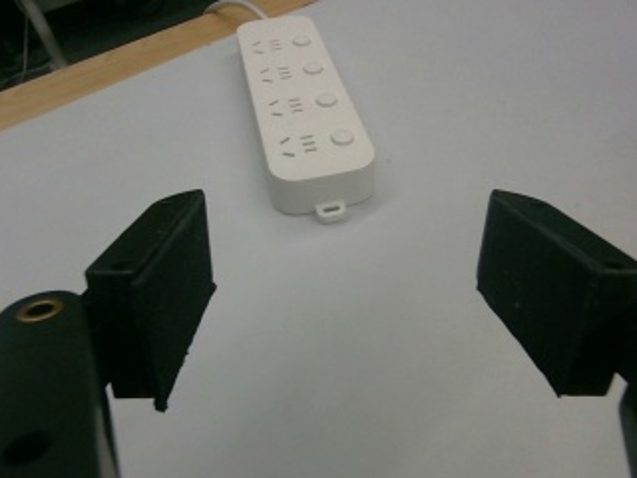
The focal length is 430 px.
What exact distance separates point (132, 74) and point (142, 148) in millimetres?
143

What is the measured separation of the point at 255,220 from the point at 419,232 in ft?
0.344

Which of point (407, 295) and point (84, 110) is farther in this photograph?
point (84, 110)

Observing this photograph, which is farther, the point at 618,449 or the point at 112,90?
the point at 112,90

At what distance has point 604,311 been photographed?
7.5cm

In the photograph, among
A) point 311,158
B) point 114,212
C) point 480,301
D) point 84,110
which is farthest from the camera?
point 84,110

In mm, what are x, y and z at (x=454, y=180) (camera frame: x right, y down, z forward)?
(94, -41, 299)

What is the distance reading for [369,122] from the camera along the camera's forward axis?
1.118 feet

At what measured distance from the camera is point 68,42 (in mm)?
1838

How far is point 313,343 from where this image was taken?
0.229m

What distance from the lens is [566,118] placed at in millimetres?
335

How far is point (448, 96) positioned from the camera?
35.7cm

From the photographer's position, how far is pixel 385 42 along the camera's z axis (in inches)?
16.29

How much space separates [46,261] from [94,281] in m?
0.237

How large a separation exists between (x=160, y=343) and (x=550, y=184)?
0.289 metres

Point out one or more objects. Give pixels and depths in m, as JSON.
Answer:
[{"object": "strip", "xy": [307, 114], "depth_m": 0.295}]

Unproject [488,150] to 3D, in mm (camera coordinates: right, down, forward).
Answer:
(124, -65, 315)

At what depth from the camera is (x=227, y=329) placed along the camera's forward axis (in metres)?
0.236
